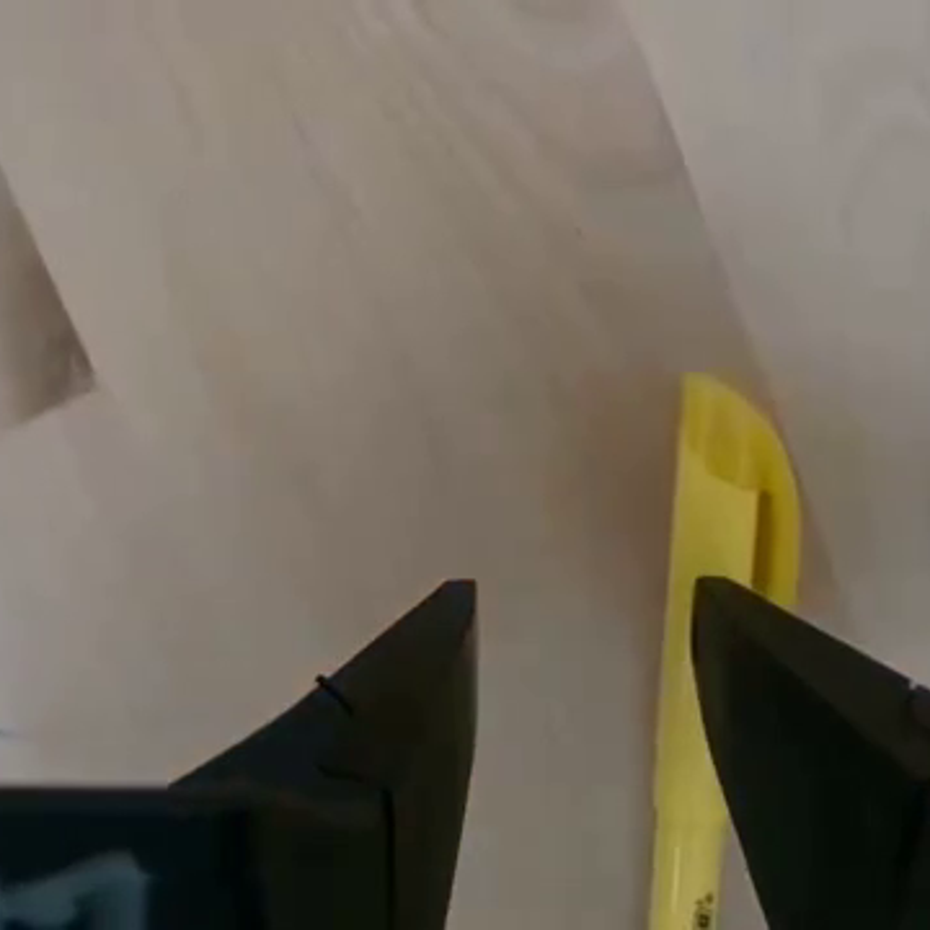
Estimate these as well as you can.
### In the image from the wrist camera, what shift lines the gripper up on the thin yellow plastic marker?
Right 2.2 centimetres, then up 0.9 centimetres.

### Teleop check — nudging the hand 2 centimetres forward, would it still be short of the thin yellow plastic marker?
No.

